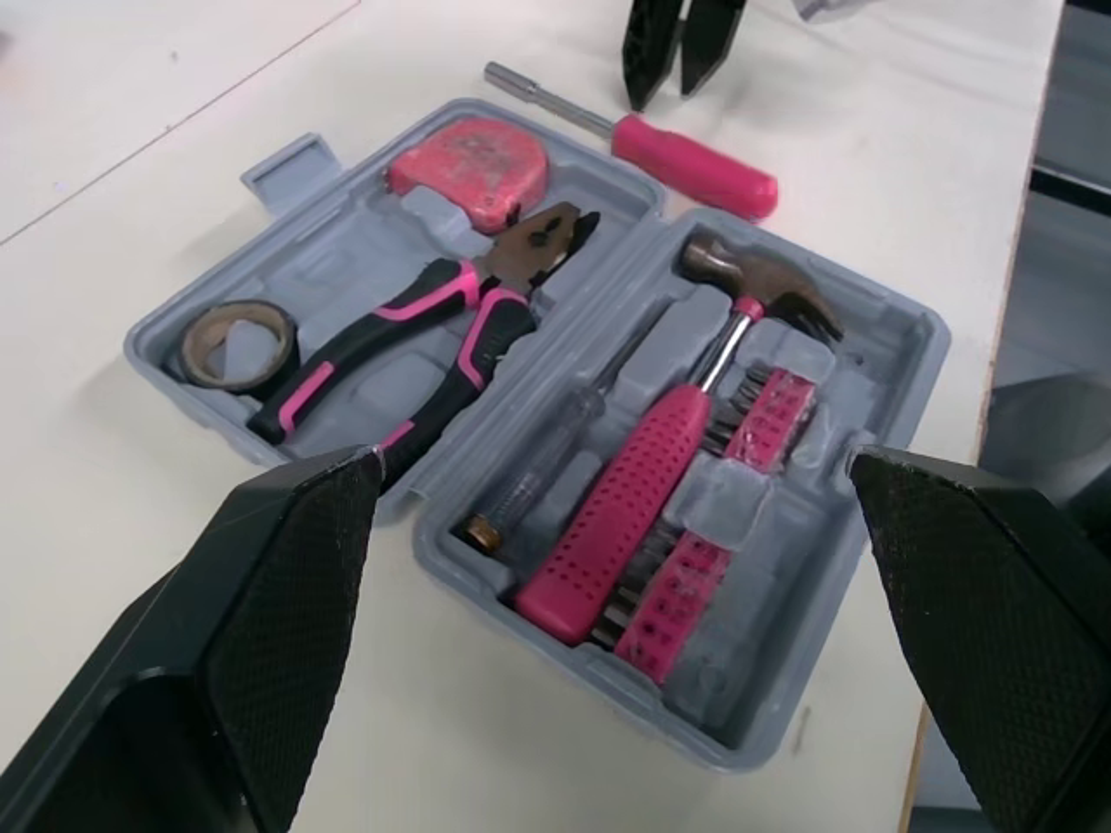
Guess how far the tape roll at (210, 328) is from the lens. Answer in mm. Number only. 249
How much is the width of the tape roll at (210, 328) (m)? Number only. 0.044
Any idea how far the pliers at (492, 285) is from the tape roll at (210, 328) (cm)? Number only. 10.5
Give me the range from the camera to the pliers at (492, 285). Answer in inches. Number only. 10.4
